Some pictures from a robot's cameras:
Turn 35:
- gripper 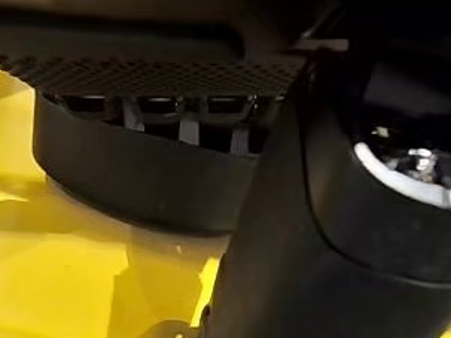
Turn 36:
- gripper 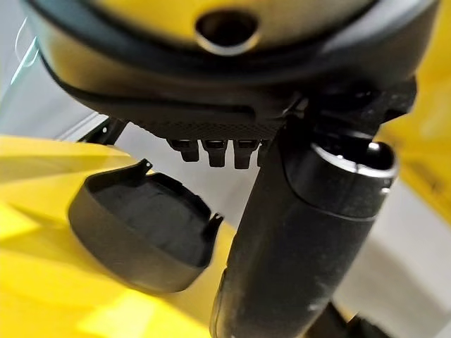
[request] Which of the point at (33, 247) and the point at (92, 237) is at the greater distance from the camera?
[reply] The point at (92, 237).
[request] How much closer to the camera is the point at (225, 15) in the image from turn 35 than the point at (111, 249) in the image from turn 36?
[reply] 11.8 cm.
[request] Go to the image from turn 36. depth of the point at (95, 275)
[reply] 16.8 cm.
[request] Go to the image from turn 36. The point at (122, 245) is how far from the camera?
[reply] 17.4 cm.
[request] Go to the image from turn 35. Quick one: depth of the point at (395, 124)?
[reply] 5.5 cm.
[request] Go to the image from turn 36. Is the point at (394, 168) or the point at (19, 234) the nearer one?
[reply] The point at (394, 168).
